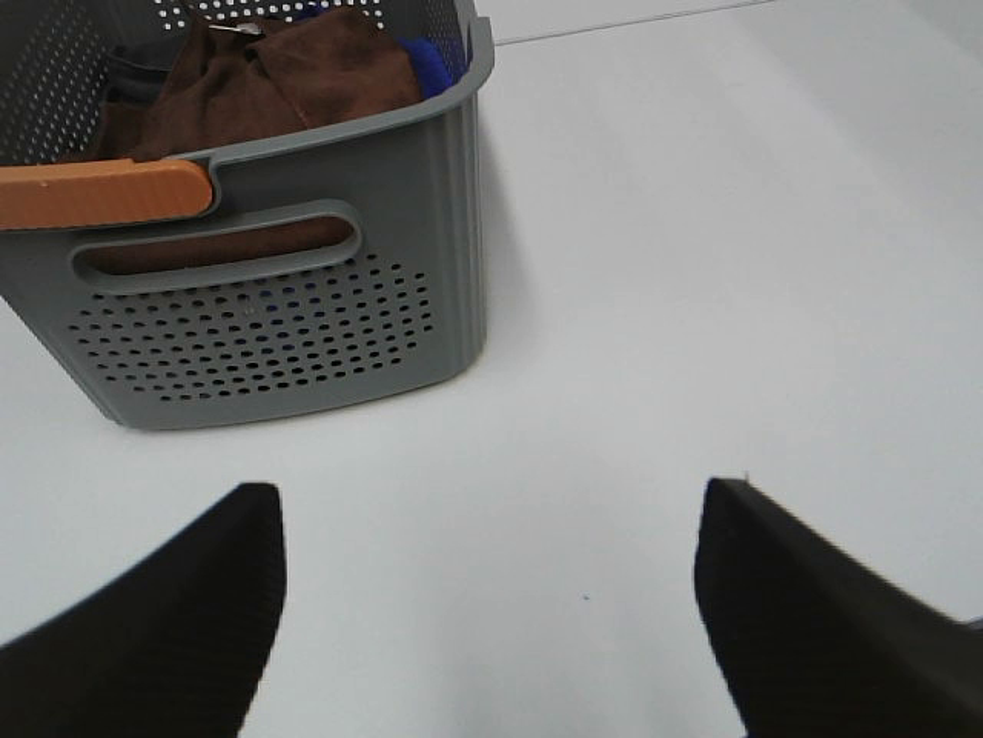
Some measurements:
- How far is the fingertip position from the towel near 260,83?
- 406 millimetres.
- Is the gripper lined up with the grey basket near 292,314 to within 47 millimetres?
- No.
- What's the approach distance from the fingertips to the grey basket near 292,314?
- 246 millimetres.
